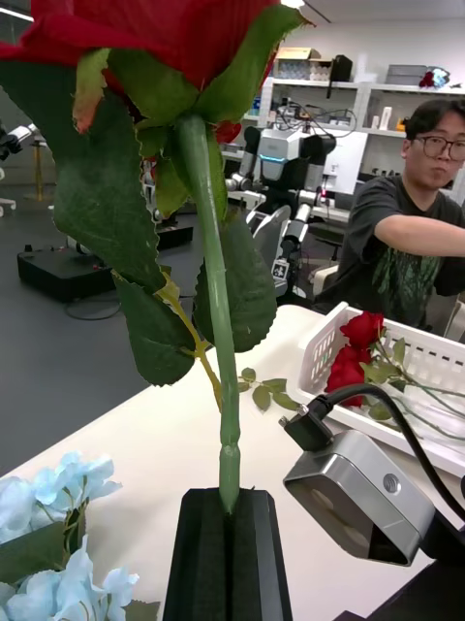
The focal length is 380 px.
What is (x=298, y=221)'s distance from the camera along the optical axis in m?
2.06

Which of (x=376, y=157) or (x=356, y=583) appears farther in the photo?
(x=376, y=157)

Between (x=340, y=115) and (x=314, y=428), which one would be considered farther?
(x=340, y=115)

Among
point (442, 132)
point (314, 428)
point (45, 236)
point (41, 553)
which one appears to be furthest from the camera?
point (45, 236)

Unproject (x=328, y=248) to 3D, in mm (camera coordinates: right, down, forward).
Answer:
(1002, -630, 3870)

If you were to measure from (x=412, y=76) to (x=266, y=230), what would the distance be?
427.3 centimetres

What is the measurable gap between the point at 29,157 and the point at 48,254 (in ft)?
10.40

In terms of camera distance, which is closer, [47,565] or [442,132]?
[47,565]

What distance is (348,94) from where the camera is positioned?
5.29 metres

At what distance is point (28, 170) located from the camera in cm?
517.4

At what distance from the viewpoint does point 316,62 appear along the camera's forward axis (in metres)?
5.37

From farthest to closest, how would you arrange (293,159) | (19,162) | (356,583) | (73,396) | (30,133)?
(19,162) > (30,133) > (293,159) > (73,396) > (356,583)

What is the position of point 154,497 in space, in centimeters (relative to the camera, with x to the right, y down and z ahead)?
(-9.7, 23.8, 48.1)

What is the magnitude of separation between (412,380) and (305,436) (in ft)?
2.18

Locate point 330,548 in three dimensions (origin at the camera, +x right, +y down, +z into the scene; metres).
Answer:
(0.119, 0.283, 0.447)

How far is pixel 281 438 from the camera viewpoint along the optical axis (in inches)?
23.90

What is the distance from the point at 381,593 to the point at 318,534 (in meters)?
0.09

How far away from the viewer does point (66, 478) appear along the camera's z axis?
37.2cm

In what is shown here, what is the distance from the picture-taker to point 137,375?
1963 millimetres

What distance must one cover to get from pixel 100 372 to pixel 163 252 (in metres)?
2.04

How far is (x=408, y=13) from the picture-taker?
15.246 ft

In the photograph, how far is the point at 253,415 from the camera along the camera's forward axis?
64.8cm

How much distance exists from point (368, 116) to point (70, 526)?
6040 millimetres
